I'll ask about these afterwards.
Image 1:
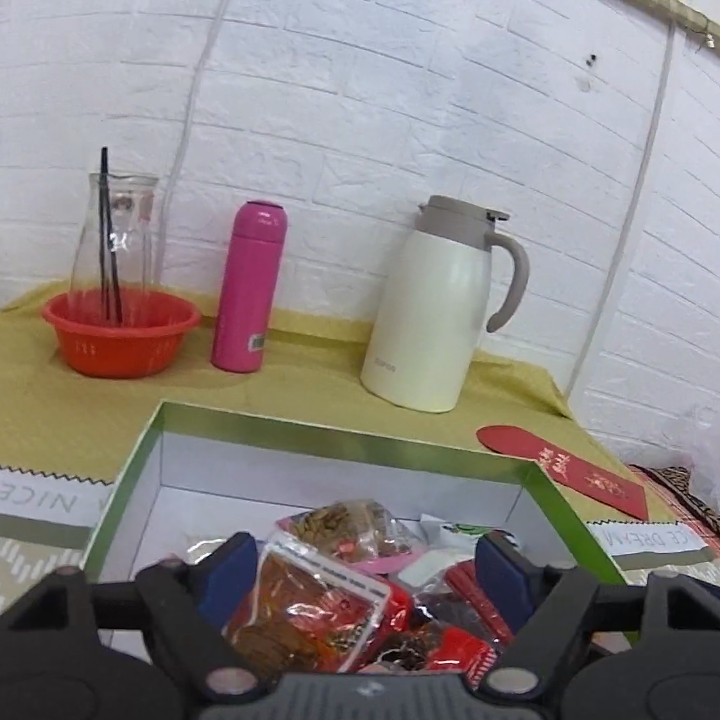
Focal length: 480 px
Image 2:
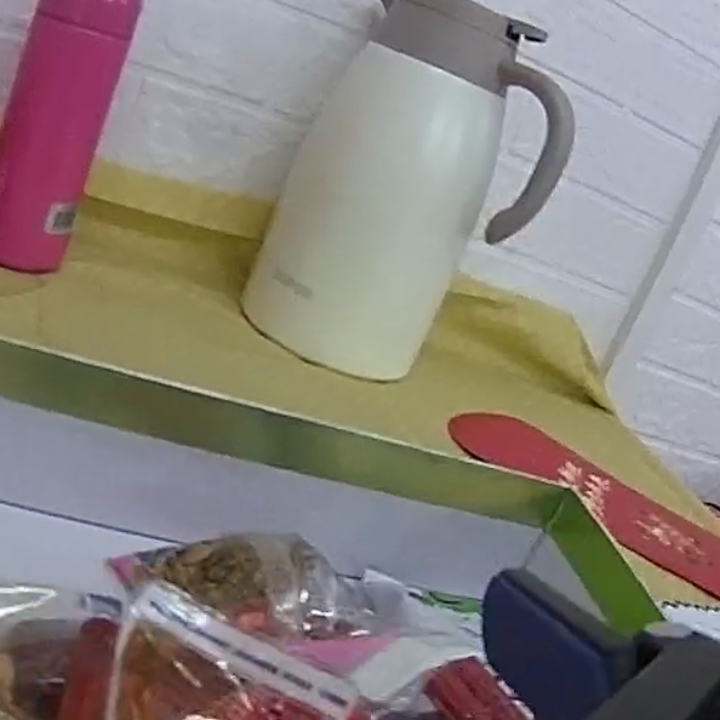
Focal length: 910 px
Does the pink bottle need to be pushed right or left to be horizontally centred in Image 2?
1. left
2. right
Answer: 2. right
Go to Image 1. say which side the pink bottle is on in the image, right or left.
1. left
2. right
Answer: 1. left
